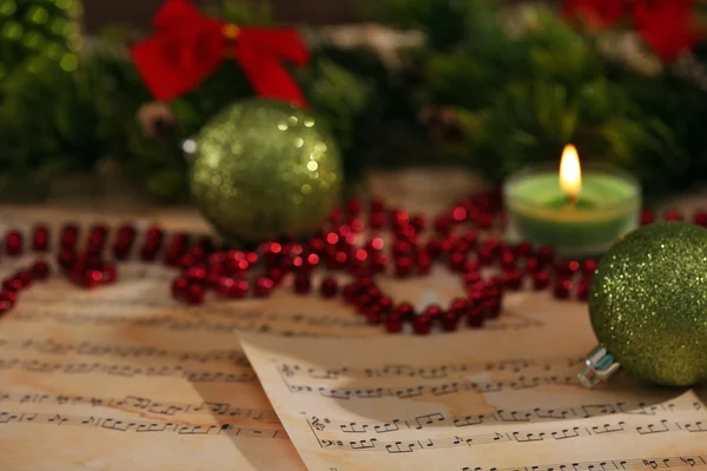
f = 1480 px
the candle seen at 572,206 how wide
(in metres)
0.044 m.
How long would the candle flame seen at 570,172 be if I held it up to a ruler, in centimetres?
1.8 cm.
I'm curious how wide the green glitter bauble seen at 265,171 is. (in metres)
0.049 m.
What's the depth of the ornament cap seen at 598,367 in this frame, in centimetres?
41.5 cm.
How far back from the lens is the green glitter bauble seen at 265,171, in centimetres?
48.3 cm.
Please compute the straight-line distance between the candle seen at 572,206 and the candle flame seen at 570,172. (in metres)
0.011 m.
